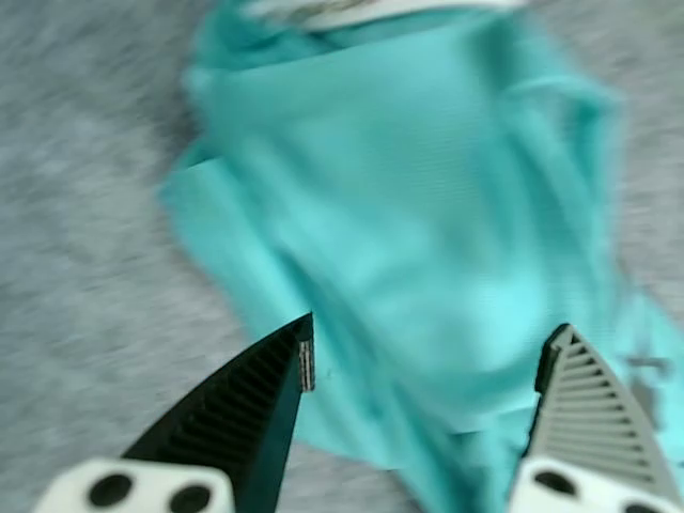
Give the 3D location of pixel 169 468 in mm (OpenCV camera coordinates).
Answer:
(-25, 33, 75)

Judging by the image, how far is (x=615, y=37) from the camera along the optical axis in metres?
0.152

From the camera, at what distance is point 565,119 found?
160 millimetres

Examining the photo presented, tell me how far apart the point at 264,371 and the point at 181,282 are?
2.86 inches

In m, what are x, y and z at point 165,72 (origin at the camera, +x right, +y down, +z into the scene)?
(-0.050, -0.054, 0.147)

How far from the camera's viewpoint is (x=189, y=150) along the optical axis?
15.7 centimetres

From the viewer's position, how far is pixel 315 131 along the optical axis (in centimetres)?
15.5

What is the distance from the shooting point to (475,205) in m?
0.161

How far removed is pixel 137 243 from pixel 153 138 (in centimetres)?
3.5

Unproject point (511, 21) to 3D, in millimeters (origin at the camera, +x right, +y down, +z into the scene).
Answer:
(55, -71, 150)

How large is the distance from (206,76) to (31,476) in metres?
0.172

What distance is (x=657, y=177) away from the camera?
165mm

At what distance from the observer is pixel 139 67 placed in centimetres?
14.6

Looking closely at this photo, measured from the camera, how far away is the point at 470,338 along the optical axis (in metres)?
0.171

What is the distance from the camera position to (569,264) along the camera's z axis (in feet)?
0.561

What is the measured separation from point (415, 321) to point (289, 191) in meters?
0.062

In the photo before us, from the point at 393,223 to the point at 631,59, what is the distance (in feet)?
0.296
